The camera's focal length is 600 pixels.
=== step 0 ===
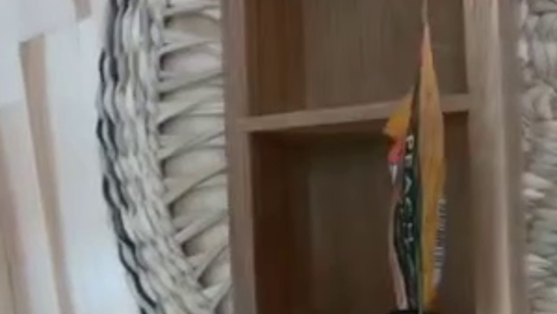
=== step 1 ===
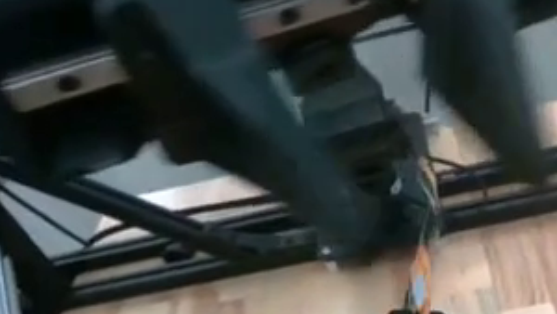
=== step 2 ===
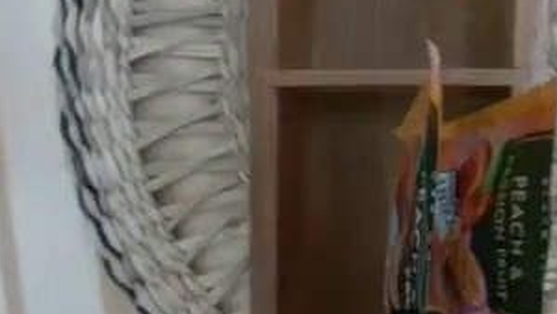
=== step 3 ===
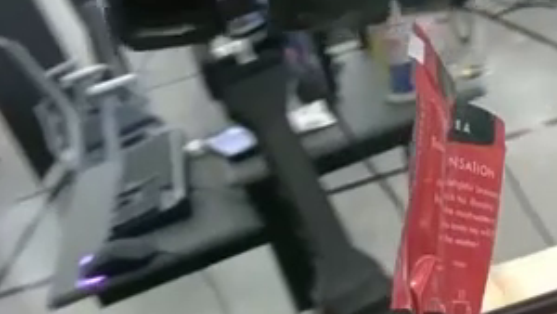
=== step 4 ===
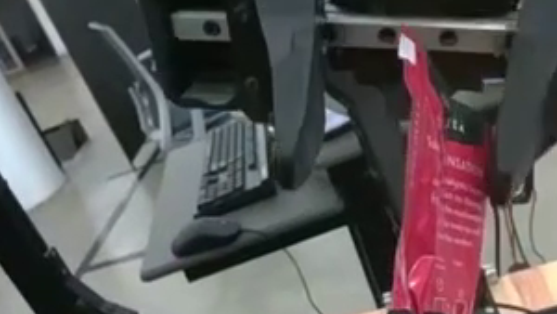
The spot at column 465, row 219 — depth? I'd say 0.124 m.
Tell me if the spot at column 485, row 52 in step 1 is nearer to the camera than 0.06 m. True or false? False.
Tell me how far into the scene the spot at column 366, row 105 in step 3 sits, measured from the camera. Depth: 1.071 m.
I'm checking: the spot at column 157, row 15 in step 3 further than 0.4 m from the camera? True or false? False.
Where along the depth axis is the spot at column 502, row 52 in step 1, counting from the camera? Approximately 0.145 m.
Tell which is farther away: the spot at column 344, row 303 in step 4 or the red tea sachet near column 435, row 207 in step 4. Probably the spot at column 344, row 303 in step 4.
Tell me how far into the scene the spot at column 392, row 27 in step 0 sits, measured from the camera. Roughly 0.203 m from the viewpoint.
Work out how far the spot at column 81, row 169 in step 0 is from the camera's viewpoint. About 0.275 m.
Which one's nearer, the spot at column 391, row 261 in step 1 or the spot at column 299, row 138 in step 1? the spot at column 299, row 138 in step 1
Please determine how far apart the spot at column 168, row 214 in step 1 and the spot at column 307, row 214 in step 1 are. That's roughly 0.466 m.
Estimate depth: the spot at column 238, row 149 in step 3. 1.034 m.
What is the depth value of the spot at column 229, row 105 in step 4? Approximately 0.237 m.
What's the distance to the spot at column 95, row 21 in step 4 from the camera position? I'd estimate 3.967 m.
